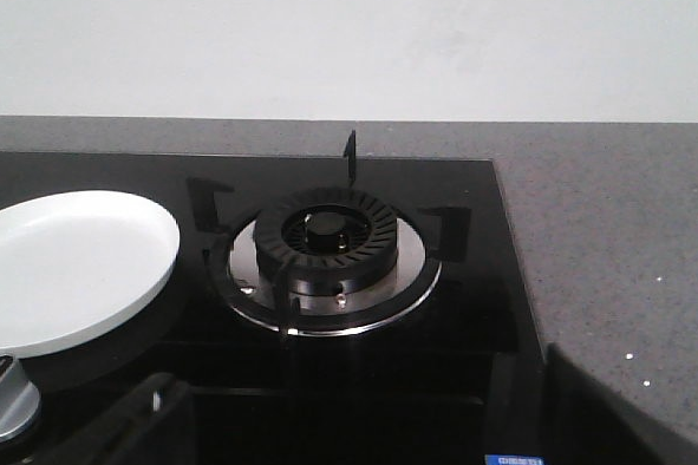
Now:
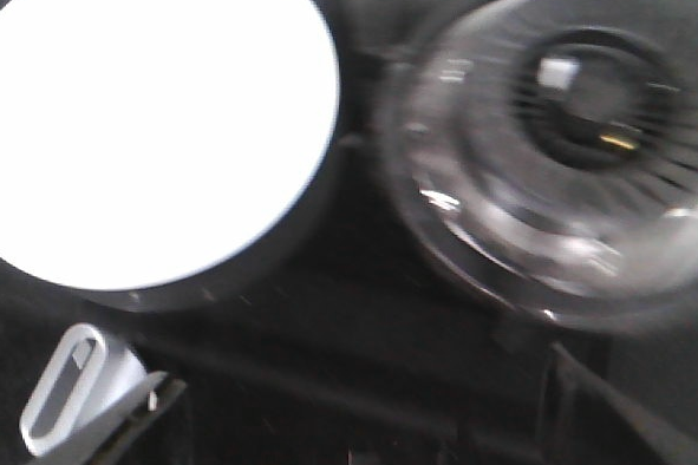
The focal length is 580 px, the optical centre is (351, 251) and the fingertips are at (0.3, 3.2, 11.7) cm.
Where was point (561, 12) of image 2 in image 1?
[302, 198]
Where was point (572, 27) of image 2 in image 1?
[310, 205]
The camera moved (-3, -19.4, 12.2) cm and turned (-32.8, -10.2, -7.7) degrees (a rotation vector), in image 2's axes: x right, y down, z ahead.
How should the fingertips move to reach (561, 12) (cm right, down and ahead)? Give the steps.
Same point in image 1: (302, 198)
Lens distortion: small
Corrected for the turn = (302, 198) rotated by (32.8, 10.2, 7.7) degrees = (446, -203)
Parallax in y = -203 - 12 = -215 px
Pixels from centre = -203 - 251 = -454 px
Depth = (focal length * move down - pixels from centre * move ahead) / parallax = (580 * (-19.4) - (-454) * 12.2) / (-215) = (-11252 - (-5538.8)) / (-215) = -5713.2 / (-215) = 26.6 cm
Right of the camera = (x - centre x) * depth / focal length = (561 - 351) * 26.6 / 580 = 9.6 cm
Down from the camera = (y - centre y) * depth / focal length = (12 - 251) * 26.6 / 580 = -11.0 cm
From the fingertips = (right, down, depth) - fingertips = (9.6, -11.0, 26.6) - (0.3, 3.2, 11.7) = (9.3, -14.2, 14.9) cm
Between the fingers? no
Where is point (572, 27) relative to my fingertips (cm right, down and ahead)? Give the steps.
Same point in image 1: (310, 205)
Lens distortion: small
Corrected for the turn = (310, 205) rotated by (32.8, 10.2, 7.7) degrees = (455, -192)
Parallax in y = -192 - 27 = -219 px
Pixels from centre = -192 - 251 = -443 px
Depth = (focal length * move down - pixels from centre * move ahead) / parallax = (580 * (-19.4) - (-443) * 12.2) / (-219) = (-11252 - (-5404.6)) / (-219) = -5847.4 / (-219) = 26.7 cm
Right of the camera ≈ 10.0 cm
Down from the camera ≈ -10.2 cm
From the fingertips = (right, down, depth) - fingertips = (10.0, -10.2, 26.7) - (0.3, 3.2, 11.7) = (9.7, -13.4, 15.0) cm
Between the fingers? no
